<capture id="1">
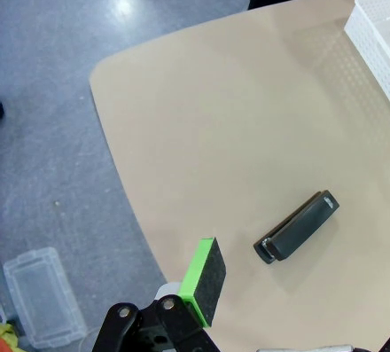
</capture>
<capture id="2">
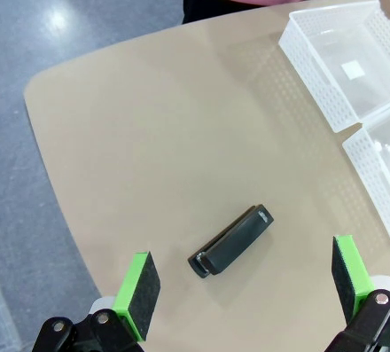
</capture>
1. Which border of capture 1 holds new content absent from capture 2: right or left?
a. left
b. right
a
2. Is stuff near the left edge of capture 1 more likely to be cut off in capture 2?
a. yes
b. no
a
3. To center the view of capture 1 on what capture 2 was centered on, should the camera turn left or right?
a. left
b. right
b
